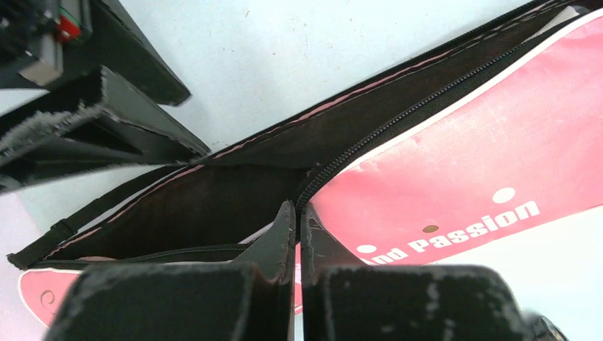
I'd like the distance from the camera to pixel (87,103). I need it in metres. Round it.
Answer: Maybe 0.11 m.
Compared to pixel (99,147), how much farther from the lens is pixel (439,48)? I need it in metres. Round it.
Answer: Something like 0.08 m.
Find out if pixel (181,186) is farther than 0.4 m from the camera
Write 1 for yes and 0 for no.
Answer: 0
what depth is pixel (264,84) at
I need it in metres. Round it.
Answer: Pixel (264,84) sits about 0.27 m away.
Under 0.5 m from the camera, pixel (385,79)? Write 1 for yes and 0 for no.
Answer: 1
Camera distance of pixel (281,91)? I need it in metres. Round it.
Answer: Approximately 0.26 m.
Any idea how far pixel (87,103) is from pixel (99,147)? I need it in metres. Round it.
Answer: Close to 0.03 m.
